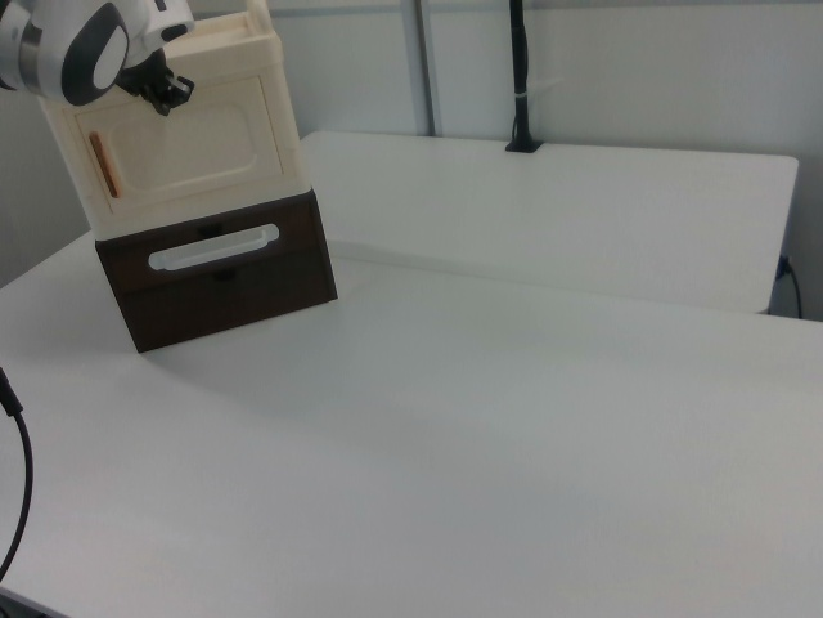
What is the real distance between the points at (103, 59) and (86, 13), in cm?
4.7
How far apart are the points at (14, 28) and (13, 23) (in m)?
0.006
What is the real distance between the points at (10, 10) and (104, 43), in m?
0.095
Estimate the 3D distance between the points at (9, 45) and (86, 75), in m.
0.078
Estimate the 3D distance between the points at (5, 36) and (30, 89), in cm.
5.6
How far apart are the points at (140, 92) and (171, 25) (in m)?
0.157
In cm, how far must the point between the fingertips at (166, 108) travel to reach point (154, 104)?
3.4
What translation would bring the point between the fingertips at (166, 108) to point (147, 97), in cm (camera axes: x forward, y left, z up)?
-5.5, 1.0, 0.2
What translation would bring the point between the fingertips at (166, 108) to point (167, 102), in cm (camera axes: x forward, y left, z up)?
-5.8, -2.0, -0.6
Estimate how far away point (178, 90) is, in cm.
104.6
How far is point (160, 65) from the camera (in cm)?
99.2
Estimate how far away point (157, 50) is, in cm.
97.6
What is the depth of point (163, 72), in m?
1.009
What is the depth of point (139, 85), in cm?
99.6
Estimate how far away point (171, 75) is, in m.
1.029
